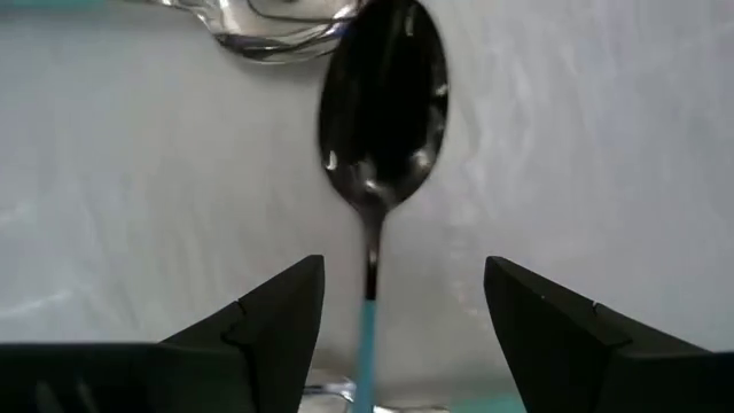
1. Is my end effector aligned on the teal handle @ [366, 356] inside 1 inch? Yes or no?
No.
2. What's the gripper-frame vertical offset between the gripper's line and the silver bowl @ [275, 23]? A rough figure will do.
Up 3 inches.
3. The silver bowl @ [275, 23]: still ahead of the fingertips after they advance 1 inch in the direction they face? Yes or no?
Yes.
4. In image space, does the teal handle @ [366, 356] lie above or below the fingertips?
Below.
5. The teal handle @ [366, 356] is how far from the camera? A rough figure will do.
6 inches.
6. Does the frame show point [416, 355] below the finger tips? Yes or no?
Yes.
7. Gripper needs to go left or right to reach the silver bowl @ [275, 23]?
Left.
